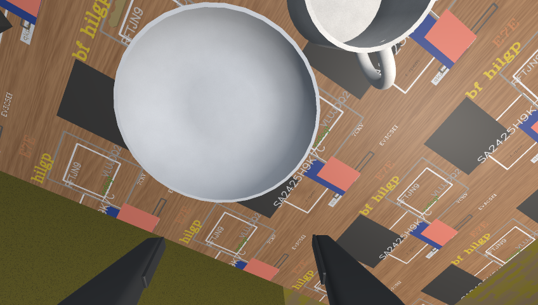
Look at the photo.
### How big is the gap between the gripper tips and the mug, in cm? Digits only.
21.1

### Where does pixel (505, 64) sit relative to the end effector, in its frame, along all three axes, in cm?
24.7 to the right, 5.2 up, 17.7 forward

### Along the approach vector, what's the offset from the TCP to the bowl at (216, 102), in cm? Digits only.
16.5

